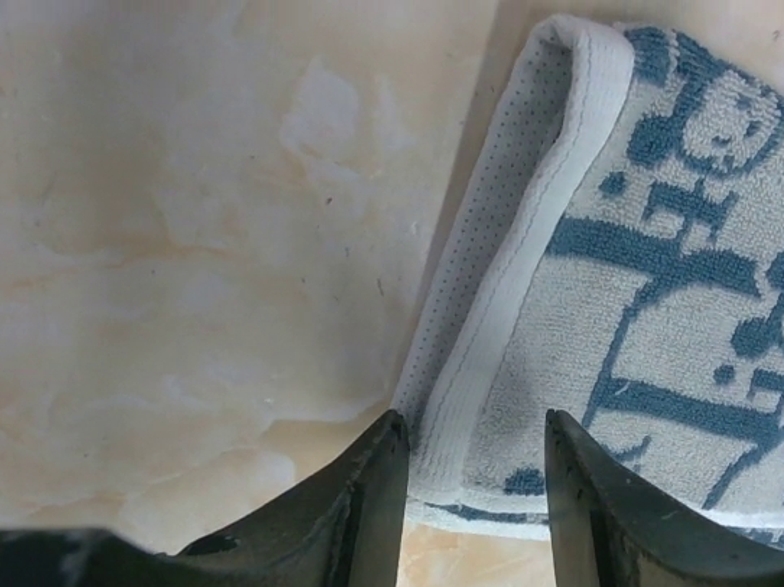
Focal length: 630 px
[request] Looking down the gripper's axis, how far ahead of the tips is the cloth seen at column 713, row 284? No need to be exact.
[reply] 35mm
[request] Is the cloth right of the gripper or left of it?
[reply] Right
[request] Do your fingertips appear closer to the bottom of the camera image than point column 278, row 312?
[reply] Yes
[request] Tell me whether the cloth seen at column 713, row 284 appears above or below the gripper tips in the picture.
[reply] Above
